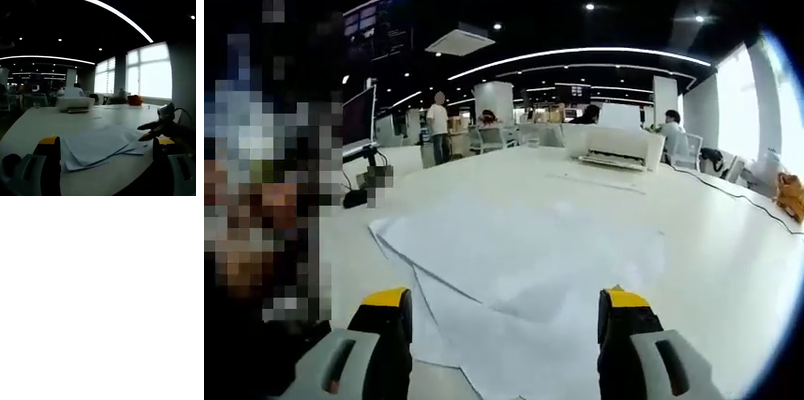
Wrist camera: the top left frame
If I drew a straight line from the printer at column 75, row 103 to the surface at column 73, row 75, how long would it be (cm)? 510.1 centimetres.
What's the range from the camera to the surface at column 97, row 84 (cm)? 485.5 centimetres.
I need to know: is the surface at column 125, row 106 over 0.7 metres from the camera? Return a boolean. True
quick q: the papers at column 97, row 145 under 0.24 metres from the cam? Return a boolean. False
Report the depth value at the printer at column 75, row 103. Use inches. 36.8 inches.
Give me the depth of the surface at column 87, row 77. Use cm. 573.7 centimetres.
